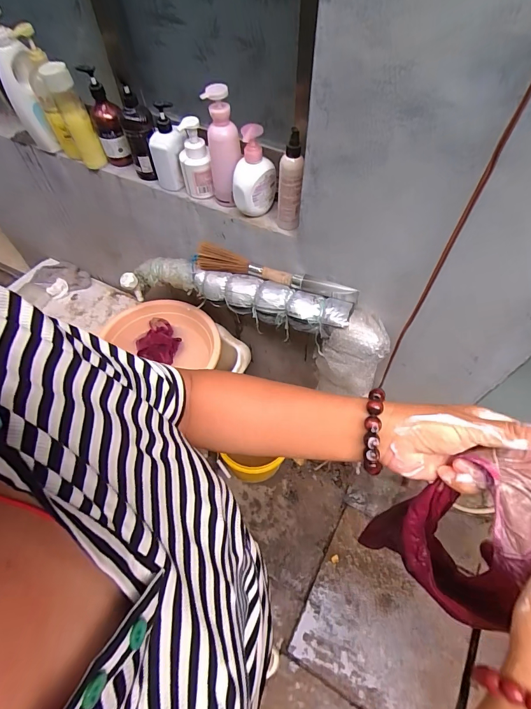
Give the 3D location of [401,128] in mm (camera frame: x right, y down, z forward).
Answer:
(194, -322, 511)

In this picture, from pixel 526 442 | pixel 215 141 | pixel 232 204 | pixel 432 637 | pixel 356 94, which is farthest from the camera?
pixel 432 637

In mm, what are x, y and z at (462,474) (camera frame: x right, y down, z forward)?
(166, 101, 301)

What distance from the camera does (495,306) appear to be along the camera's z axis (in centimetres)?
66.5

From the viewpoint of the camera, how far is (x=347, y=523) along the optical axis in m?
1.310

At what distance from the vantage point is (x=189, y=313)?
1.169 m

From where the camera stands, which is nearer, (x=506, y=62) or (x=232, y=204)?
(x=506, y=62)

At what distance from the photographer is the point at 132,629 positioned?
178 millimetres

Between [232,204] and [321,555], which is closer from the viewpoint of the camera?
[232,204]

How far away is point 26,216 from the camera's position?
128.1cm

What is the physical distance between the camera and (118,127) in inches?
33.05

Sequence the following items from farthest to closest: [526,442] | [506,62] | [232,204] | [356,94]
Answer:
[232,204]
[356,94]
[506,62]
[526,442]

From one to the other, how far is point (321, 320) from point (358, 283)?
0.115 metres

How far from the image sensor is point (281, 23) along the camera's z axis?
0.601 m

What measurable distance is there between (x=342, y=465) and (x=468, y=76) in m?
1.247

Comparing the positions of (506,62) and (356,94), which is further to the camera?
(356,94)

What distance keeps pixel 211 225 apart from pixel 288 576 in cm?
115.9

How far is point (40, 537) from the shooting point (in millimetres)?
165

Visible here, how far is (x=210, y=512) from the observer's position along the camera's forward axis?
28.0 centimetres

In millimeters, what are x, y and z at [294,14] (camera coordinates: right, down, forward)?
(47, -554, 584)

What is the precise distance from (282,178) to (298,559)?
1.219 m

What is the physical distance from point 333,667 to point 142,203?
146.1cm

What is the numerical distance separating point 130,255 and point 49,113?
1.361 feet
